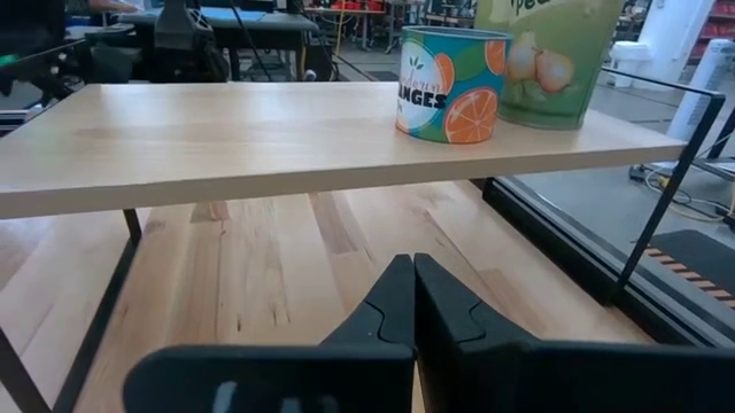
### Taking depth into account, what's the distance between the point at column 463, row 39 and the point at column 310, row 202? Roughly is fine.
31 centimetres

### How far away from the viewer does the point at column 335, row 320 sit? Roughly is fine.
31 centimetres

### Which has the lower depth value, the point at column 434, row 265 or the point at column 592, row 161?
The point at column 434, row 265

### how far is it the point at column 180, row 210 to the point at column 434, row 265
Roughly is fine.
42 centimetres

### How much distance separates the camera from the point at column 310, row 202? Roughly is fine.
47 centimetres

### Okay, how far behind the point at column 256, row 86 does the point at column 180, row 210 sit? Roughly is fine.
12 centimetres

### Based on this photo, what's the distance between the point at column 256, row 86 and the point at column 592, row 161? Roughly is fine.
26 centimetres

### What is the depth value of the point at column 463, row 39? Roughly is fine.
20 centimetres

